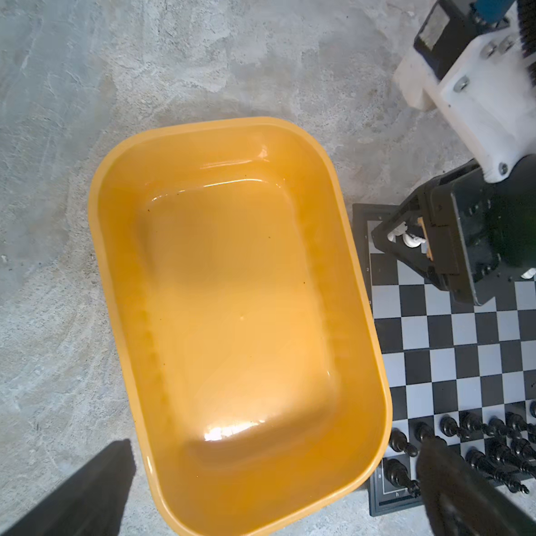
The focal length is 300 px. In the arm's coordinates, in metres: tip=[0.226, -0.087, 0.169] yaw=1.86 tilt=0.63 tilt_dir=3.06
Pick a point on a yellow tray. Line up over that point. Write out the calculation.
Yellow tray: at (100, 228)
Where the gripper would land: (221, 371)
Offset right in the image ≈ -0.078 m
Offset up in the image ≈ 0.089 m
Image right, in the arm's axes = (cos(yaw), sin(yaw)) = (cos(1.86), sin(1.86)) = (-0.285, 0.958)
Image up, in the arm's axes = (-sin(yaw), cos(yaw)) = (-0.958, -0.285)
Move = offset right * image right + offset up * image up = -0.078 * (-0.285, 0.958) + 0.089 * (-0.958, -0.285) = (-0.063, -0.100) m
Target = tip + move = (0.226, -0.087) + (-0.063, -0.100) = (0.163, -0.187) m
Length of the move = sqrt((-0.063)^2 + (-0.100)^2) = 0.118 m
Already lined up (within 0.02 m)? 0.118 >= 0.02, so no
